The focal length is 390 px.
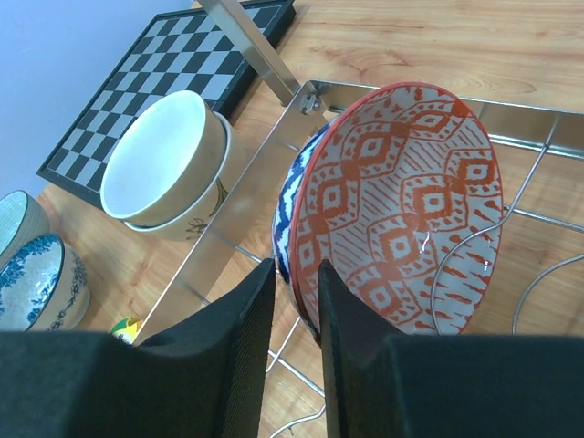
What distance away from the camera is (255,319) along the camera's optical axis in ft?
0.32

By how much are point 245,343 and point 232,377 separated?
13mm

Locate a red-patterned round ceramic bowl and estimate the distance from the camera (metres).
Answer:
(404, 210), 0.198 metres

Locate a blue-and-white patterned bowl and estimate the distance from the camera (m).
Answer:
(285,220), 0.132 m

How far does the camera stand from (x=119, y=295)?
0.39 meters

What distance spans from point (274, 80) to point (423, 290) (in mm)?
161

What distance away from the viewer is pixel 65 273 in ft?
1.17

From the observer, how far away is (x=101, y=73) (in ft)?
2.08

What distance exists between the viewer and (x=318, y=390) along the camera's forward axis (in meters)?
0.22

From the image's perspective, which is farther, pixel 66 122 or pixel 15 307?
pixel 66 122

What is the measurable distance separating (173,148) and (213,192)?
0.06 meters

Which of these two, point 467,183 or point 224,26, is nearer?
point 467,183

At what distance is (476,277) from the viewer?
0.18 m

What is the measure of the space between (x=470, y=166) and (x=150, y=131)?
263 millimetres

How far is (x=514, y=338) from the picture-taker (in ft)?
0.11

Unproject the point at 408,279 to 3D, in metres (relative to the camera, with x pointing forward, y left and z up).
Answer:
(0.196, -0.059, -0.031)

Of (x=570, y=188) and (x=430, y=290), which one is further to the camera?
(x=570, y=188)

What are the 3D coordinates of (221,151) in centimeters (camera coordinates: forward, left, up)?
(29.6, 5.2, 5.0)

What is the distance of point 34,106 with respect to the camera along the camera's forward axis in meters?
0.59
